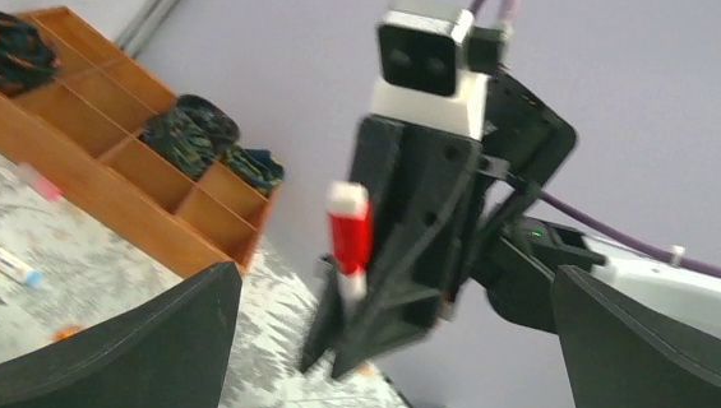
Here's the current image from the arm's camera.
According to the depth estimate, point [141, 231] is 549 mm from the camera.
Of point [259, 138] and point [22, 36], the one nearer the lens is point [22, 36].
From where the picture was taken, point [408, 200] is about 272 mm away.
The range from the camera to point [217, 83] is 861 mm.
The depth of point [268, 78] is 829 mm.
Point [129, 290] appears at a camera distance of 508 mm.
